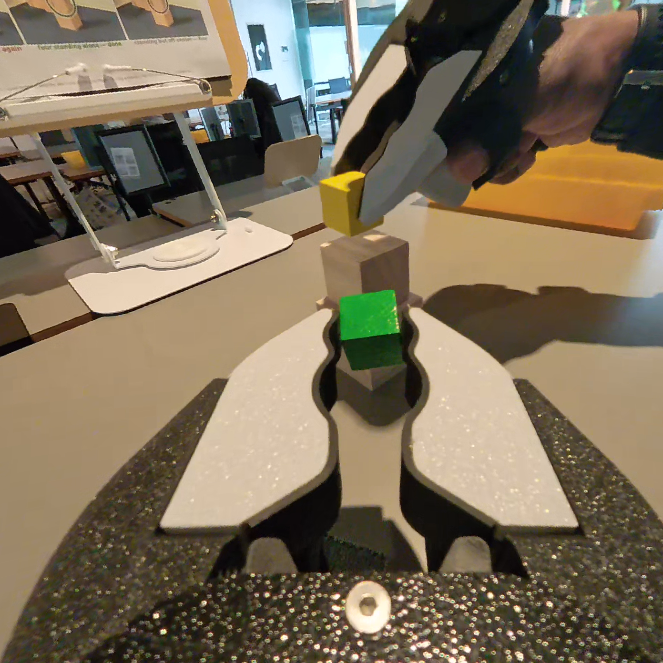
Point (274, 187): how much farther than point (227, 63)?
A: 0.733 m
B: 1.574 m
B
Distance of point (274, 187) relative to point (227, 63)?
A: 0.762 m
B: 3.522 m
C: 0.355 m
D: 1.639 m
D
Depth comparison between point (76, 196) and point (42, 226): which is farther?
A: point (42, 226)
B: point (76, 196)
B
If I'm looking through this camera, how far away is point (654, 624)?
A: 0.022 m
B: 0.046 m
B
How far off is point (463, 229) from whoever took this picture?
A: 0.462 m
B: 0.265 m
A
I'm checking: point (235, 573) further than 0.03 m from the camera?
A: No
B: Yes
B
